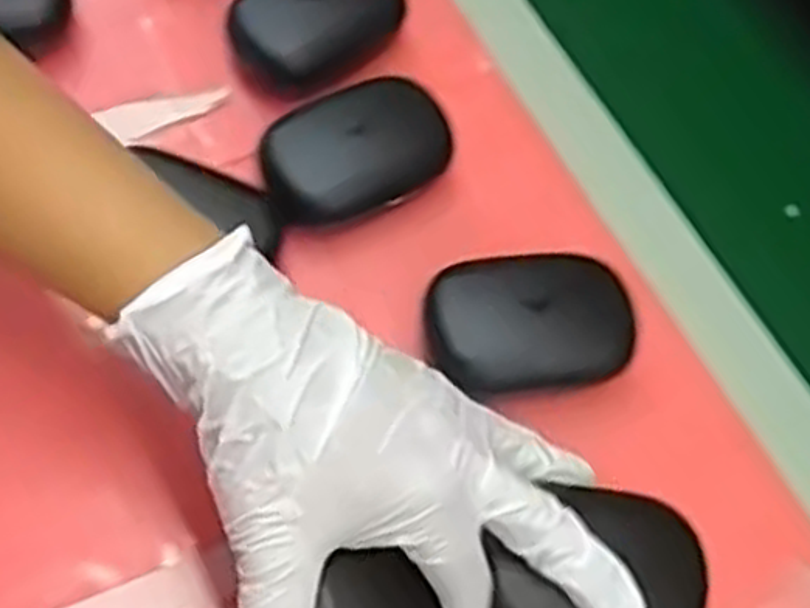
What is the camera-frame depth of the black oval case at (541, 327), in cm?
43.5
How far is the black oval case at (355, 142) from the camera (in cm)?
47.0
